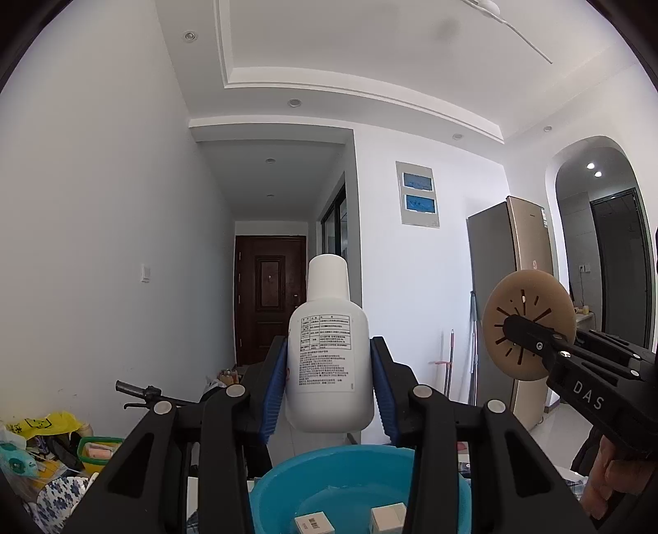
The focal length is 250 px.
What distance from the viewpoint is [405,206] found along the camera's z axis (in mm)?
1817

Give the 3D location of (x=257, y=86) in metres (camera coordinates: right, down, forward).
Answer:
(-0.535, -1.445, 1.466)

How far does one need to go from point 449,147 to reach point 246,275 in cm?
369.9

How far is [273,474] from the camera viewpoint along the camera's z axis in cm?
35.3

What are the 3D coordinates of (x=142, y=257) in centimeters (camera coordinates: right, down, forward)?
(-105.8, -11.2, 115.6)

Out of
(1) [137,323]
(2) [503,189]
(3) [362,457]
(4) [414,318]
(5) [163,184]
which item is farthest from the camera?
(2) [503,189]

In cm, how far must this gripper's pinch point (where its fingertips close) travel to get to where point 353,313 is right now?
3.0

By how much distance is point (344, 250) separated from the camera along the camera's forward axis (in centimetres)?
251.1

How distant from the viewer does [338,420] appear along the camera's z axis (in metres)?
0.09

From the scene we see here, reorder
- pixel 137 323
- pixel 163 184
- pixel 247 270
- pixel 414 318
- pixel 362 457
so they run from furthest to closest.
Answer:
pixel 247 270, pixel 414 318, pixel 163 184, pixel 137 323, pixel 362 457

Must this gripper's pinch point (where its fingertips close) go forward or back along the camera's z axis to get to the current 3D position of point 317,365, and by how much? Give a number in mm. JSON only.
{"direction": "back", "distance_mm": 35}

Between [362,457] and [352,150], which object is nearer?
[362,457]

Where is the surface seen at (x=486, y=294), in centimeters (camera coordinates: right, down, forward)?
(120.9, 13.3, 166.2)

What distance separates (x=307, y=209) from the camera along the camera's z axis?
3.88 metres

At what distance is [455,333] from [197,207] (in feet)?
8.36

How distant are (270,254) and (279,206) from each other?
1.03m

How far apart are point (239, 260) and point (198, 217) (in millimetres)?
2143

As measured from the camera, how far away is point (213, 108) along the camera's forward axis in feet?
5.27

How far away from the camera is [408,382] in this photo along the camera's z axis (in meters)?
0.08

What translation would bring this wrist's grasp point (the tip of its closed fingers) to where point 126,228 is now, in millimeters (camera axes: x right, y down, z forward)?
(-1013, -278, 824)

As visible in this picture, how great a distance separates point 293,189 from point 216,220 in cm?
110.0

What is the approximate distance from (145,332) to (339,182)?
209.6 centimetres

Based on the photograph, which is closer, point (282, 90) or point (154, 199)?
point (154, 199)

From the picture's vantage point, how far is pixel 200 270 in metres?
2.33

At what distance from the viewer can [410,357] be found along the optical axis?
170.7cm

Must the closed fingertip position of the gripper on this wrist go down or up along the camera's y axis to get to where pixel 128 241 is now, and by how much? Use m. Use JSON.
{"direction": "up", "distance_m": 0.218}
